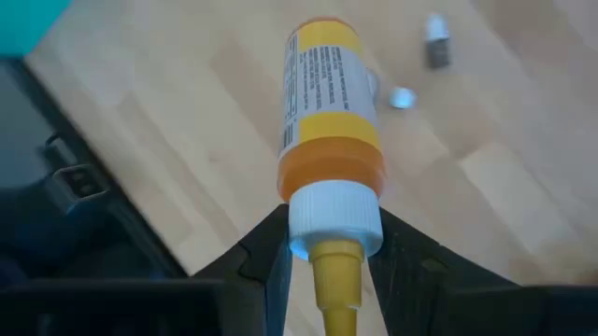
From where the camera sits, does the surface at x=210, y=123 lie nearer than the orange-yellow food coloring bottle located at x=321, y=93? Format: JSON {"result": false}
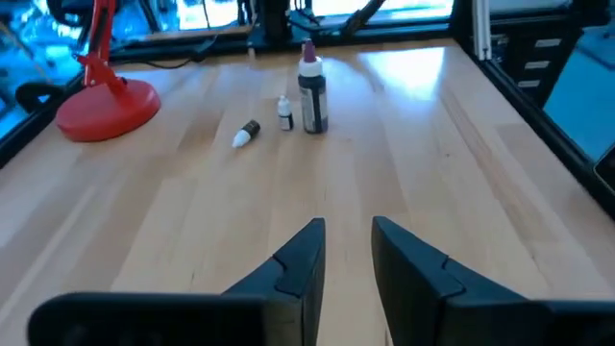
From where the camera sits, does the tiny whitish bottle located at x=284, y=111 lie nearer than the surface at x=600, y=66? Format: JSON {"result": true}
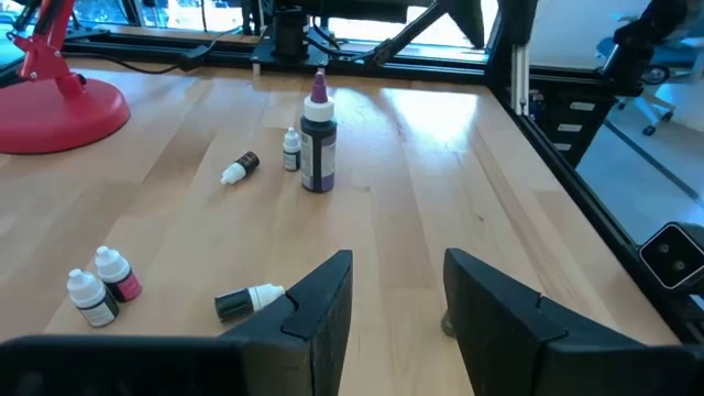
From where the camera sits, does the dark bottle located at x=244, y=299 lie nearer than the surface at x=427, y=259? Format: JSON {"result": true}
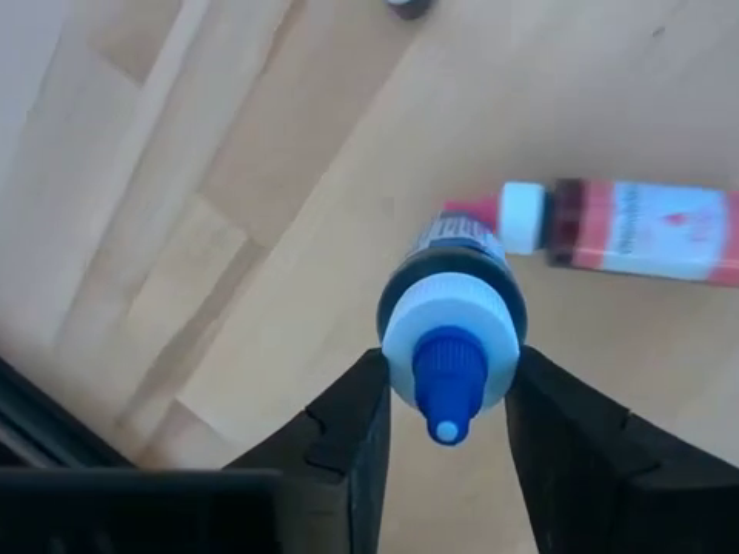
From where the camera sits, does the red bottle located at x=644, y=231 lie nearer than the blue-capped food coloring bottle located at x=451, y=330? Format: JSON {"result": false}
